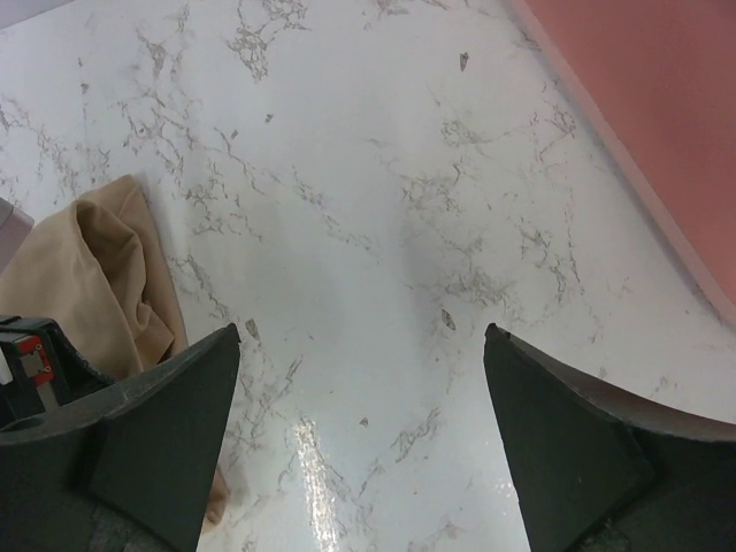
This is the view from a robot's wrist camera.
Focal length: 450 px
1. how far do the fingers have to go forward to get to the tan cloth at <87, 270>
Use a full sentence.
Along the gripper's pointing direction, the tan cloth at <87, 270> lies ahead of the fingertips by 3.8in.
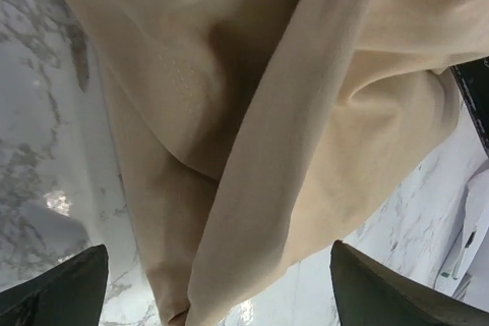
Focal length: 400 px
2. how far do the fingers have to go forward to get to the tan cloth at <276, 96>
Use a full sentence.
Along the gripper's pointing direction, the tan cloth at <276, 96> lies ahead of the fingertips by 0.8in.
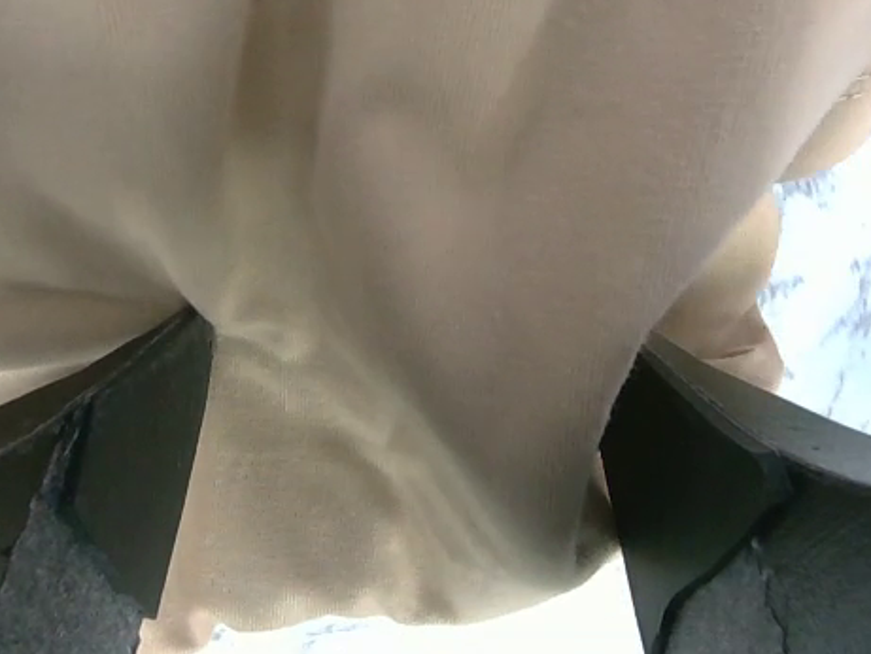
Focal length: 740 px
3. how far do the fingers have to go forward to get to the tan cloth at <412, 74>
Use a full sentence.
Along the gripper's pointing direction, the tan cloth at <412, 74> lies ahead of the fingertips by 0.6in.
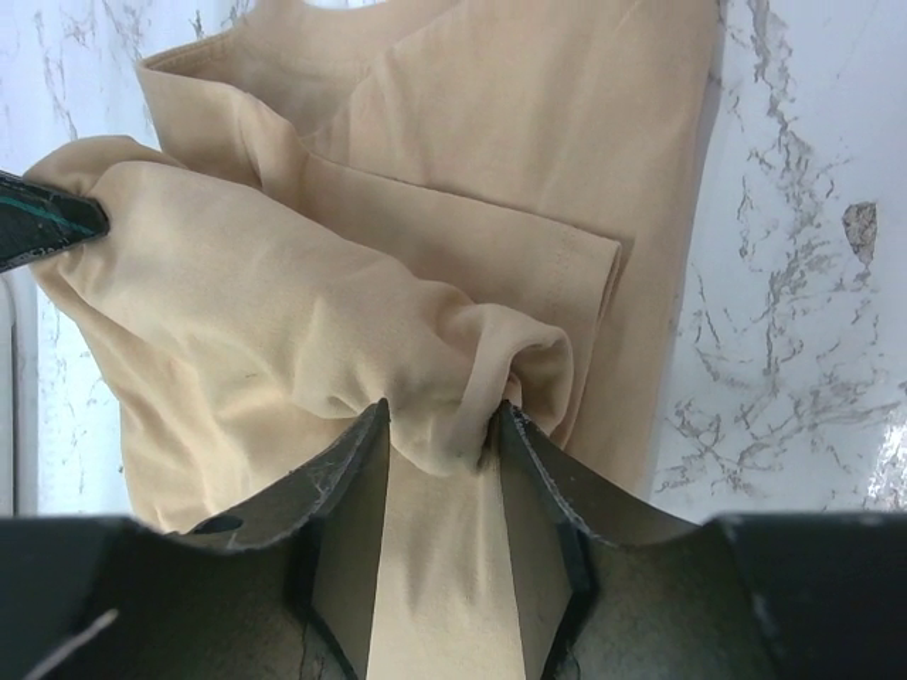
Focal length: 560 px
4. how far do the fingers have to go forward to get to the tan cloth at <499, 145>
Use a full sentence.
Along the gripper's pointing direction, the tan cloth at <499, 145> lies ahead of the fingertips by 3.5in.
